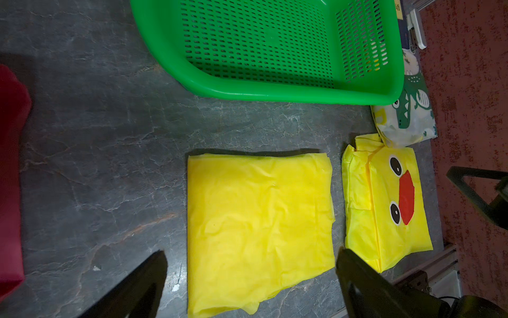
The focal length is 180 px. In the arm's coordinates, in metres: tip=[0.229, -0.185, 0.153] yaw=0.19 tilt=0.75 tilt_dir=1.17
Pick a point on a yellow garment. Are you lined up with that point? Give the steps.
Yellow garment: at (262, 217)
Going straight down, the gripper lands at: (200, 216)
Offset right in the image ≈ 0.083 m
Offset up in the image ≈ -0.007 m
Image right, in the arm's axes = (cos(yaw), sin(yaw)) = (cos(0.19), sin(0.19)) = (0.982, 0.189)
Image up, in the arm's axes = (-sin(yaw), cos(yaw)) = (-0.189, 0.982)
Move = offset right × image right + offset up × image up = 0.083 × (0.982, 0.189) + (-0.007) × (-0.189, 0.982) = (0.083, 0.009) m
New position = tip + move = (0.229, -0.185) + (0.083, 0.009) = (0.312, -0.176) m
Length of the move = √(0.083² + 0.009²) = 0.083 m
Lined up (within 0.02 m)? 0.083 ≥ 0.02, so no
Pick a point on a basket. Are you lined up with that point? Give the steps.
Basket: at (299, 51)
Going straight down, the gripper lands at: (200, 216)
Offset right in the image ≈ 0.162 m
Offset up in the image ≈ 0.255 m
Image right, in the arm's axes = (cos(yaw), sin(yaw)) = (cos(0.19), sin(0.19)) = (0.982, 0.189)
Image up, in the arm's axes = (-sin(yaw), cos(yaw)) = (-0.189, 0.982)
Move = offset right × image right + offset up × image up = 0.162 × (0.982, 0.189) + 0.255 × (-0.189, 0.982) = (0.111, 0.281) m
New position = tip + move = (0.229, -0.185) + (0.111, 0.281) = (0.340, 0.096) m
Length of the move = √(0.111² + 0.281²) = 0.302 m
Lined up (within 0.02 m)? 0.302 ≥ 0.02, so no
